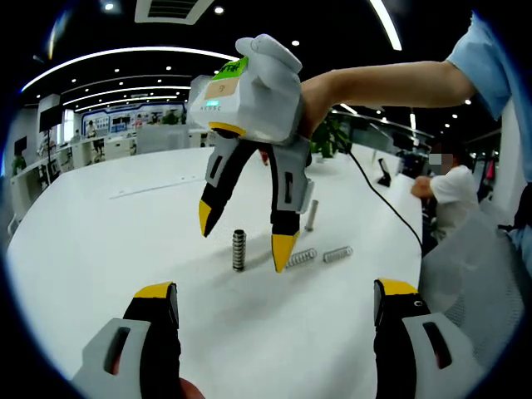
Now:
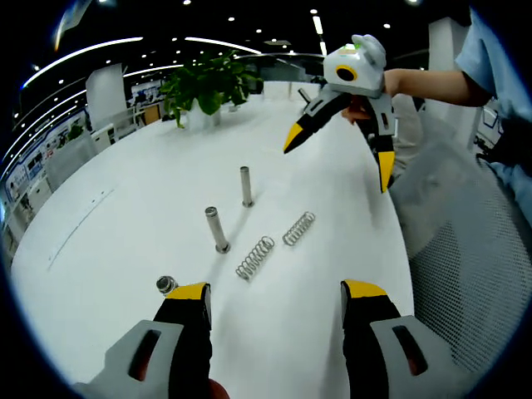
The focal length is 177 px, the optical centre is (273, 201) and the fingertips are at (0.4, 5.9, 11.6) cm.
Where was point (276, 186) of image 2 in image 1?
[334, 226]
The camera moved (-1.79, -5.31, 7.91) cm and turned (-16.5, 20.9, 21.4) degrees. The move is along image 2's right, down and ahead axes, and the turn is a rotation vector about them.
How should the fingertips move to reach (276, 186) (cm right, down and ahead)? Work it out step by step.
Match in image 1: (334, 226)
Lens distortion: small
With the camera's turn undone = (334, 226) rotated by (16.5, -20.9, -21.4) degrees = (264, 164)
Disparity in y = 164 - 186 = -22 px
Pixels from centre = 164 - 201 = -37 px
Depth = (focal length * move down - pixels from centre * move ahead) / disparity = (177 * (-5.31) - (-37) * 7.91) / (-22) = (-939.87 - (-292.67)) / (-22) = -647.2 / (-22) = 29.4 cm
Right of the camera = (x - centre x) * depth / focal length = (276 - 273) * 29.4 / 177 = 0.5 cm
Down from the camera = (y - centre y) * depth / focal length = (186 - 201) * 29.4 / 177 = -2.5 cm
Offset = (right, down, depth) - fingertips = (0.5, -2.5, 29.4) - (0.4, 5.9, 11.6) = (0.1, -8.4, 17.8) cm
Between the fingers? no
